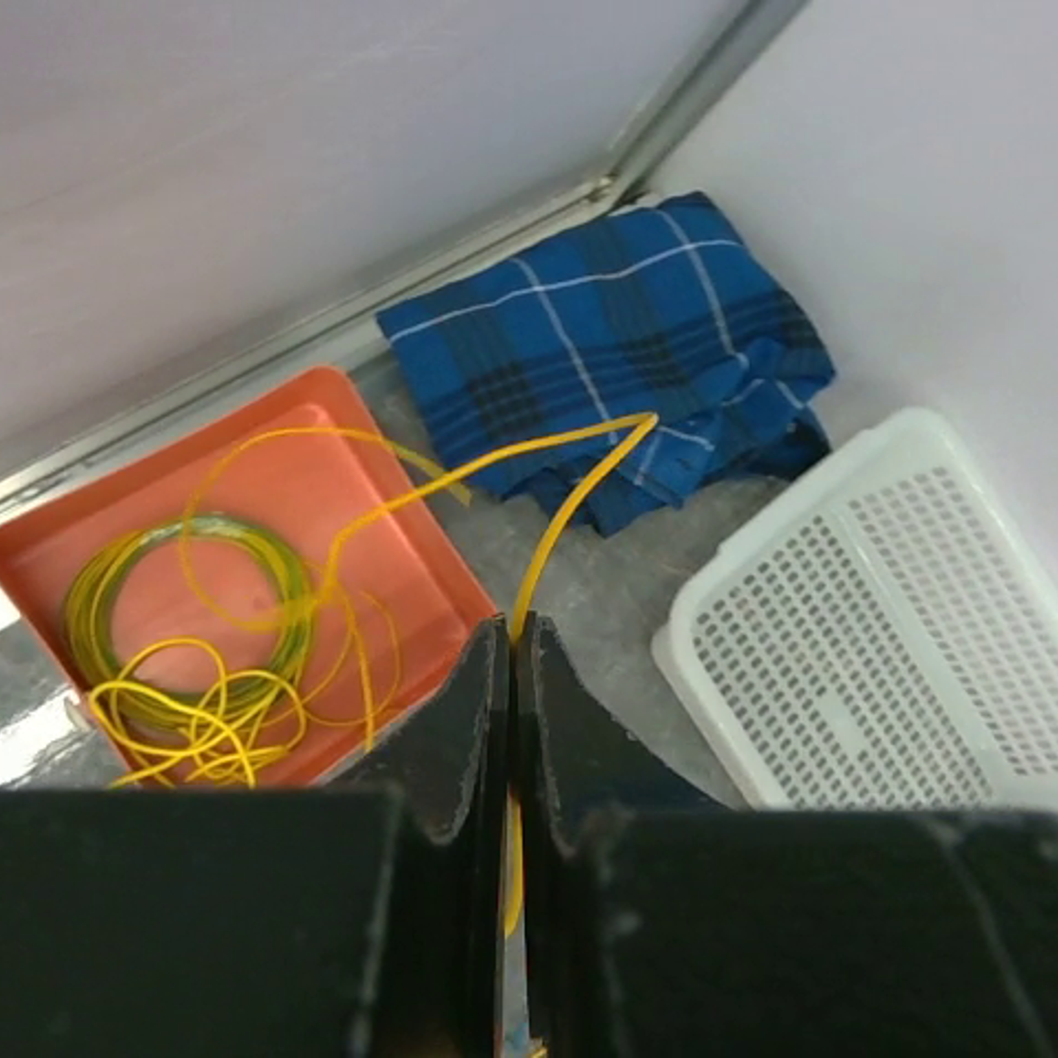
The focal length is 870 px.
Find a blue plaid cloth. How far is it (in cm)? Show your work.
Pixel: (642, 309)
Opposite edges: (557, 234), (675, 502)
Apparent size = sqrt((675 - 557)^2 + (502 - 234)^2) = 293 px
Physical size: about 18.4 cm
Depth = focal length * physical size / apparent size = 870 * 18.4 / 293 = 54.6 cm
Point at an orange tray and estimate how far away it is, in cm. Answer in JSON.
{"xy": [300, 486], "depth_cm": 50.6}
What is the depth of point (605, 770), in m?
0.083
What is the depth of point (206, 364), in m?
0.525
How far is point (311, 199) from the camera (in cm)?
41.0
